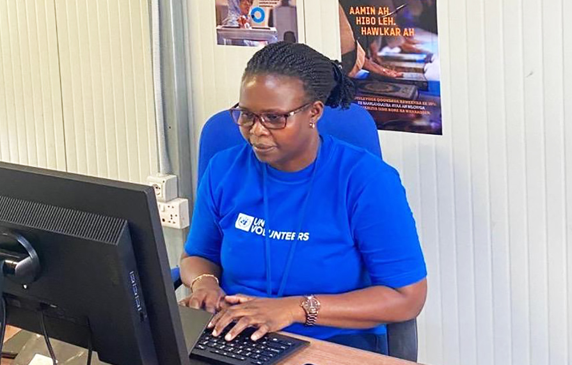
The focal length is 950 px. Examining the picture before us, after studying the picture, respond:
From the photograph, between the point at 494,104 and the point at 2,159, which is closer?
the point at 494,104

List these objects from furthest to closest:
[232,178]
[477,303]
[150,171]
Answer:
[150,171], [477,303], [232,178]

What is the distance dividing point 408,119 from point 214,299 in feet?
2.67

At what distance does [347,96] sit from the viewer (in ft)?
6.79

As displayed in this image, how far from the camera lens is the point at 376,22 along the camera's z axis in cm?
243

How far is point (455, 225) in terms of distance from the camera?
244 centimetres

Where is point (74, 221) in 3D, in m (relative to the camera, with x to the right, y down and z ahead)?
(-0.29, 0.05, 1.30)

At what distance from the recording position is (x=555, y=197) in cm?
225

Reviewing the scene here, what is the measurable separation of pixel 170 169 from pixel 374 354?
144 centimetres

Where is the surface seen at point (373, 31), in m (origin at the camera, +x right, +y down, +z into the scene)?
(0.23, -0.39, 2.44)

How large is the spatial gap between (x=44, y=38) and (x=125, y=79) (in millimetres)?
369

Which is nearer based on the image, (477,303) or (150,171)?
(477,303)

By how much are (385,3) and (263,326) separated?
103 cm

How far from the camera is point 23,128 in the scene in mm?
3325

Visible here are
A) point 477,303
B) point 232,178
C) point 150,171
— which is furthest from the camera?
point 150,171

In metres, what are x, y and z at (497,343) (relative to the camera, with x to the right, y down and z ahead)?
(0.54, 0.42, 2.43)

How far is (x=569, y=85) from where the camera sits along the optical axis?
217cm

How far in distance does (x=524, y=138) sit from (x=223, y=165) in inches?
28.7

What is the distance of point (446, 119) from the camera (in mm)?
2384

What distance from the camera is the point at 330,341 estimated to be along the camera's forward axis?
1.93 meters

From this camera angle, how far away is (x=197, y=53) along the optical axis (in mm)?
2854

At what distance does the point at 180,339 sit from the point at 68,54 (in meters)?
1.98

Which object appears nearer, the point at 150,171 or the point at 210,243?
the point at 210,243
